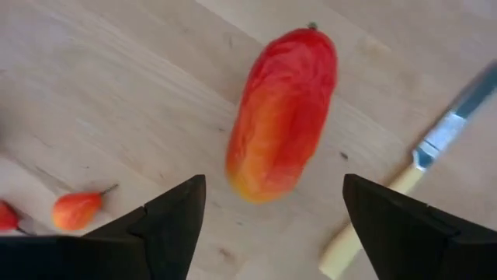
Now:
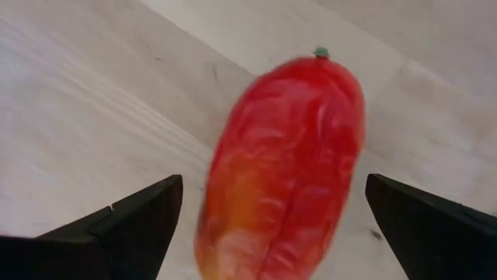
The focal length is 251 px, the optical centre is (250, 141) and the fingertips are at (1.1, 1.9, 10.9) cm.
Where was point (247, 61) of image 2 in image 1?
[256, 33]
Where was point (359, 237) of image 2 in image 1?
[331, 159]
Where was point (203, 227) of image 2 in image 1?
[233, 143]
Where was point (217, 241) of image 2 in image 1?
[246, 147]
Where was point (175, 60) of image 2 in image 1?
[200, 31]
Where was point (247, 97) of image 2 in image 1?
[265, 54]
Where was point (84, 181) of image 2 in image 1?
[124, 129]
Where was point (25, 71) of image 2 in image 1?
[69, 39]
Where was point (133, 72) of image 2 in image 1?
[166, 41]
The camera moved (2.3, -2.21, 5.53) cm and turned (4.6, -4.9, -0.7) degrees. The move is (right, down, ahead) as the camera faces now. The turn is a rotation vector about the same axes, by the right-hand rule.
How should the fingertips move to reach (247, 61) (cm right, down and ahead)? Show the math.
In image 1: (256, 33)
Lens distortion: small
Without the rotation = (256, 33) rotated by (-4.6, 4.9, 0.7) degrees = (278, 56)
Parallax in x = 278 - 247 = 31 px
Pixels from centre = 278 - 250 = 28 px
Depth = (focal length · move right - pixels from centre · move ahead) / parallax = (251 · 2.3 - 28 · 5.53) / 31 = (577.3 - 154.84) / 31 = 422.46 / 31 = 13.6 cm
Right of the camera = (x - centre x) · depth / focal length = (247 - 250) · 13.6 / 251 = -0.2 cm
Down from the camera = (y - centre y) · depth / focal length = (61 - 141) · 13.6 / 251 = -4.3 cm
From the fingertips = (right, down, depth) - fingertips = (-0.2, -4.3, 13.6) - (1.1, 1.9, 10.9) = (-1.3, -6.2, 2.7) cm
Between the fingers? no
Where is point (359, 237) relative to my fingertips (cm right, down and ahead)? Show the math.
In image 1: (331, 159)
Lens distortion: small
Without the rotation = (331, 159) rotated by (-4.6, 4.9, 0.7) degrees = (356, 182)
Parallax in y = 182 - 237 = -55 px
Pixels from centre = 182 - 141 = 41 px
Depth = (focal length · move down - pixels from centre · move ahead) / parallax = (251 · (-2.21) - 41 · 5.53) / (-55) = (-554.71 - 226.73) / (-55) = -781.44 / (-55) = 14.2 cm
Right of the camera = (x - centre x) · depth / focal length = (359 - 250) · 14.2 / 251 = 6.2 cm
Down from the camera = (y - centre y) · depth / focal length = (237 - 141) · 14.2 / 251 = 5.4 cm
From the fingertips = (right, down, depth) - fingertips = (6.2, 5.4, 14.2) - (1.1, 1.9, 10.9) = (5.1, 3.5, 3.3) cm
Between the fingers? no
